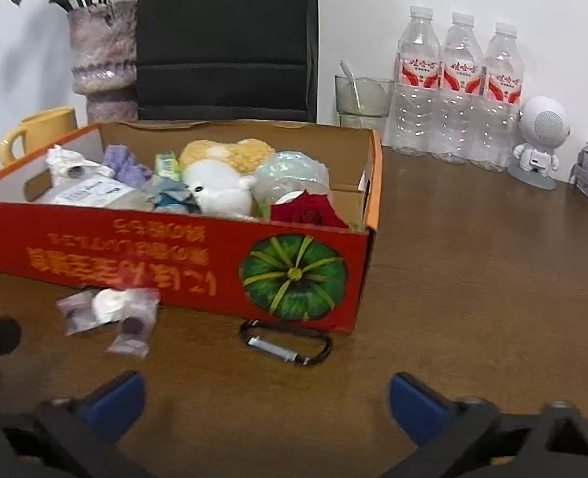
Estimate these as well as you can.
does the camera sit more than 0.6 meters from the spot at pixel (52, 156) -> No.
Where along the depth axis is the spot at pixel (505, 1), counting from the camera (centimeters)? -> About 47.7 centimeters.
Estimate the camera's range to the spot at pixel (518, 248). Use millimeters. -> About 350 millimeters.
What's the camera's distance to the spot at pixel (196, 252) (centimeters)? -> About 22.5 centimeters.
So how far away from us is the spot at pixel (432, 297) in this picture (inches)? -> About 11.0 inches.
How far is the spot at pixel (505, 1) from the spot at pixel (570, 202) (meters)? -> About 0.315 meters.
